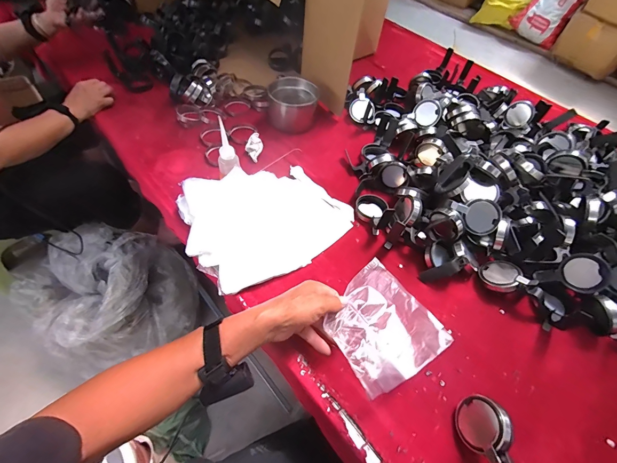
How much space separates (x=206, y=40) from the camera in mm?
1038

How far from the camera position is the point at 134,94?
850 millimetres

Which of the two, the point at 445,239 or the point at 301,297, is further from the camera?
the point at 445,239

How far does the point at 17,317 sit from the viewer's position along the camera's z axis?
46.26 inches

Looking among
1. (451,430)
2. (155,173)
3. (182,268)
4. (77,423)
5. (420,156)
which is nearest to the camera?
(77,423)

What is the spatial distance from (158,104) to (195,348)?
73.9 centimetres

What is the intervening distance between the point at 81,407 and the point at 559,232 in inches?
31.25

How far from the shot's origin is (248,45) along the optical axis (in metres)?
1.09

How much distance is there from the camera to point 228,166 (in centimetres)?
64.2

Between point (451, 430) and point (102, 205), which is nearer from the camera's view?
point (451, 430)

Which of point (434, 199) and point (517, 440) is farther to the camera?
point (434, 199)

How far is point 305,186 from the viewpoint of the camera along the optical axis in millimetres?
703

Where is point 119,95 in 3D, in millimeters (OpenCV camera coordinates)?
(-524, -377, 837)

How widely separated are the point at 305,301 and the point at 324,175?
40.7 centimetres

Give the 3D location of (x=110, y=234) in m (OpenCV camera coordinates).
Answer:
(-0.663, 0.012, 1.008)

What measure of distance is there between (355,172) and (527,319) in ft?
1.55

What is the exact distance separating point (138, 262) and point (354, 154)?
2.445ft

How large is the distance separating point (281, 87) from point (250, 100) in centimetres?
12.0

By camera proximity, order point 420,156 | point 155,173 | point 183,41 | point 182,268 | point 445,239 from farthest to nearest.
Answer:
point 182,268 → point 183,41 → point 420,156 → point 155,173 → point 445,239

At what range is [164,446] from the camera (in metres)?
0.95

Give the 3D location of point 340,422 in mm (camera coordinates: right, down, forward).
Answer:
(46, 276, 436)

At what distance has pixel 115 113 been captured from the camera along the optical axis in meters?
0.81

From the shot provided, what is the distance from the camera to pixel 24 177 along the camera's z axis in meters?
0.78
